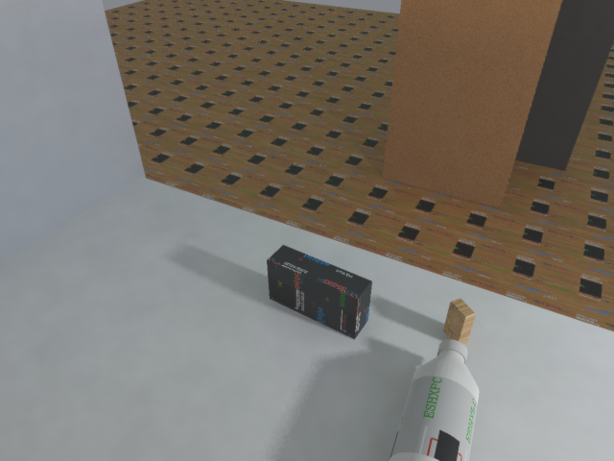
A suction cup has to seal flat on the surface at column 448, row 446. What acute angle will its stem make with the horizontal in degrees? 69
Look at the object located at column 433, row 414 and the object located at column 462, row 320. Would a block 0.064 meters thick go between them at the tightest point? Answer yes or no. no
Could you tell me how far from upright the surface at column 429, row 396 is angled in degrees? 66
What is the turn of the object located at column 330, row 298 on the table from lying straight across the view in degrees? 33
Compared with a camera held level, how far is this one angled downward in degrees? 37
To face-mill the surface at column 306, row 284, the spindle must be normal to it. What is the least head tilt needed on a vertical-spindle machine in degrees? 90
